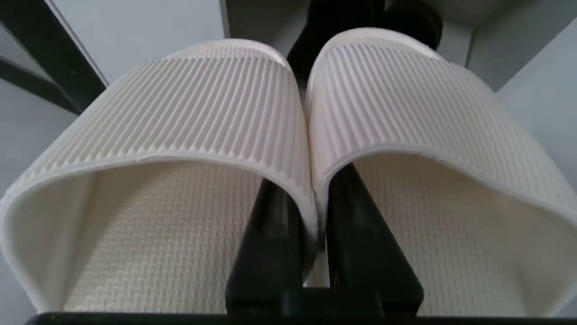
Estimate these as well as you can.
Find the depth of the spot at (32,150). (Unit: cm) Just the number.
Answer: 67.7
